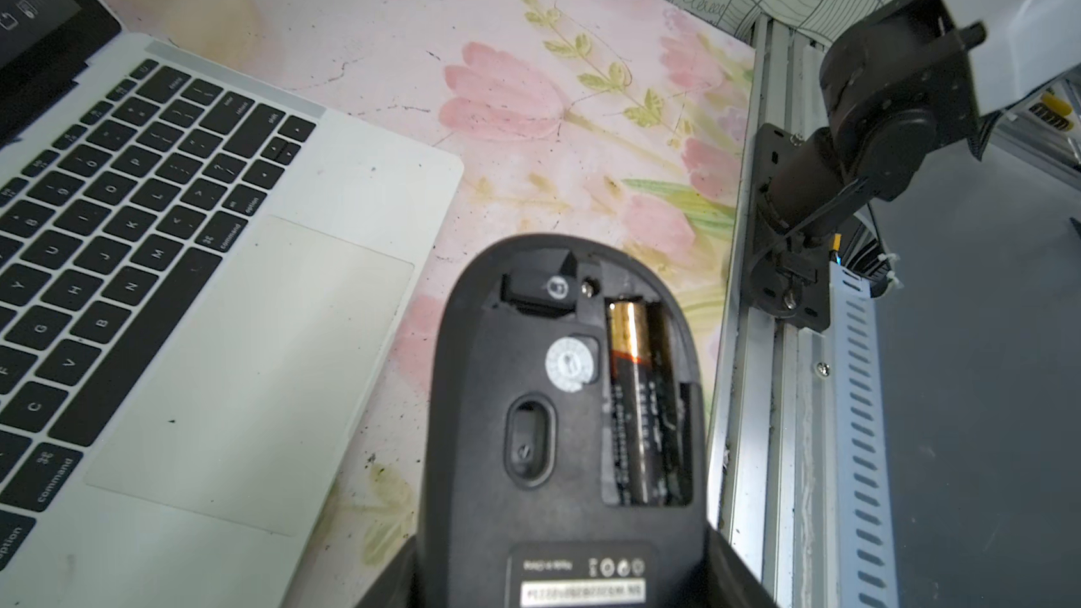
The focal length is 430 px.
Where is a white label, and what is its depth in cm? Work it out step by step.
Pixel: (576, 591)
Endpoints: (520, 595), (645, 591)
Span in the image = sqrt((645 - 520)**2 + (595 - 591)**2) = 125 px
True span ~ 2.3 cm
Depth = focal length * true span / span in the image = 430 * 2.3 / 125 = 7.9 cm
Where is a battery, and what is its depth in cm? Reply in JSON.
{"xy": [635, 396], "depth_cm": 9.0}
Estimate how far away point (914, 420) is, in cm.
31.4
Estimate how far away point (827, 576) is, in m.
0.247
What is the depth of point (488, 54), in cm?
35.9
